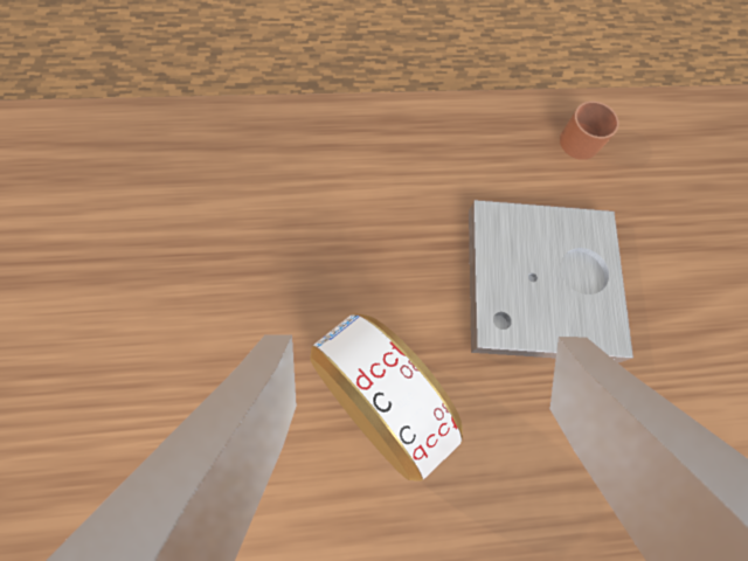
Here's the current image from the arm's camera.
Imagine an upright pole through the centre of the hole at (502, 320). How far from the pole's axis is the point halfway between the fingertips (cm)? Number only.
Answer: 9
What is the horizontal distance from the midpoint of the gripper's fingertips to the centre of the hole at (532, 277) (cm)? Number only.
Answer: 13
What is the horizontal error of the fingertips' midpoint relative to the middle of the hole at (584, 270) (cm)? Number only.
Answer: 16
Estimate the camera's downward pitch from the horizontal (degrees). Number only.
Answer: 70
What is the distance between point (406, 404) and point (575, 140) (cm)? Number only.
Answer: 24
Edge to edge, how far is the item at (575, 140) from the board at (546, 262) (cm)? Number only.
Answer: 5
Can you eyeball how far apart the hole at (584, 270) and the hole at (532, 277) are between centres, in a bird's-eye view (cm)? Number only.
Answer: 4
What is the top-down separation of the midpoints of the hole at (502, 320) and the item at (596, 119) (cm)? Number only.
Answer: 16
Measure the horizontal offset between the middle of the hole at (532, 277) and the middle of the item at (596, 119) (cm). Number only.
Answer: 13
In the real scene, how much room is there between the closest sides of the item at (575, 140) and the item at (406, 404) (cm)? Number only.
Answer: 21
